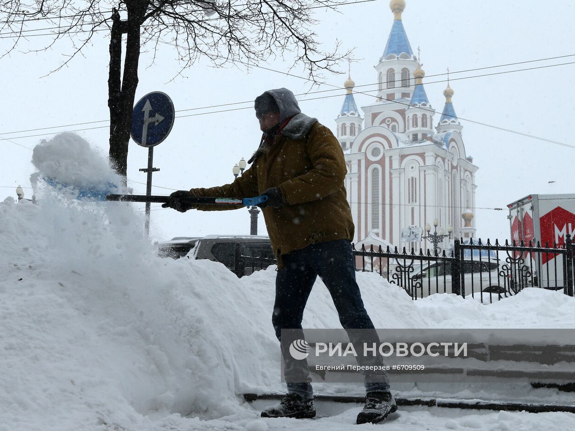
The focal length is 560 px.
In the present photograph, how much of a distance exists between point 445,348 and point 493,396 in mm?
462

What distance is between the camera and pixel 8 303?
3.07 meters

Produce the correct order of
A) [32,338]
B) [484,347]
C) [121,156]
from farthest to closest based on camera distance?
1. [121,156]
2. [484,347]
3. [32,338]

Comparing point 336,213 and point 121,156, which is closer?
point 336,213

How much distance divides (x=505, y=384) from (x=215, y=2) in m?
5.81

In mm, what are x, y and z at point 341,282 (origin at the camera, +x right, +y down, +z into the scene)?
(281, 348, 2900)

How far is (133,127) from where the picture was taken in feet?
21.4

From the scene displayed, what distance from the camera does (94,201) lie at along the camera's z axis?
148 inches

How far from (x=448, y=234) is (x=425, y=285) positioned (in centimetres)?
3949

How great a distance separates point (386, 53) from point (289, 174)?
65.5 meters

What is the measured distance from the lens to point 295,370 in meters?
3.11

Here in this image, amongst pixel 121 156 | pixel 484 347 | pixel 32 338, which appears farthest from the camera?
pixel 121 156

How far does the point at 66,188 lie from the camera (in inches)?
147

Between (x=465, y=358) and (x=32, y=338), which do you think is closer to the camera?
(x=32, y=338)

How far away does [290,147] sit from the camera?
3.09 metres

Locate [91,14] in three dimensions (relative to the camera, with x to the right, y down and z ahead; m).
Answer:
(-2.47, -2.54, 7.04)

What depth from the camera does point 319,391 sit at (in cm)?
343

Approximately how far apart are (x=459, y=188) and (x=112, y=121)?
6373 centimetres

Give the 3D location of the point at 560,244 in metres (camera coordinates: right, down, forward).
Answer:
(6.57, 0.69, 13.55)

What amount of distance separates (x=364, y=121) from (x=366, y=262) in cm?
3524

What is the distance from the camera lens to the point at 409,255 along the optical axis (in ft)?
33.4

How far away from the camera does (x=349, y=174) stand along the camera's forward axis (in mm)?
60177

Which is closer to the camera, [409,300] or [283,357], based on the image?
[283,357]
